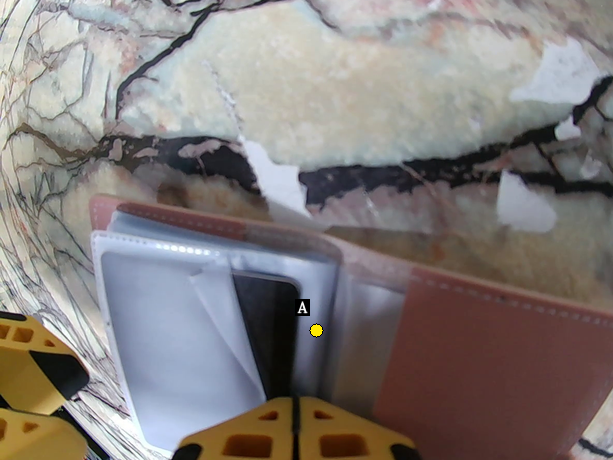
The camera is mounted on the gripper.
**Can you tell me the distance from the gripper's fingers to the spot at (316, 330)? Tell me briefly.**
Roughly 0.024 metres.

